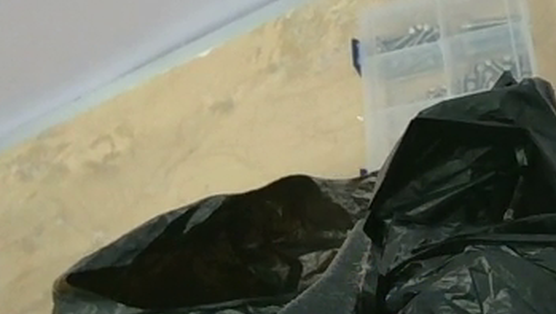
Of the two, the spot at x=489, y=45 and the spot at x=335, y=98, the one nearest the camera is the spot at x=489, y=45.
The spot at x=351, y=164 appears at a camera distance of 568mm.
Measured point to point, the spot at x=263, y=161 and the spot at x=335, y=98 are 83mm apart.
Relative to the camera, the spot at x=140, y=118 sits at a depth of 688mm.
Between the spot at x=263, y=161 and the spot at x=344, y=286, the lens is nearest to the spot at x=344, y=286.
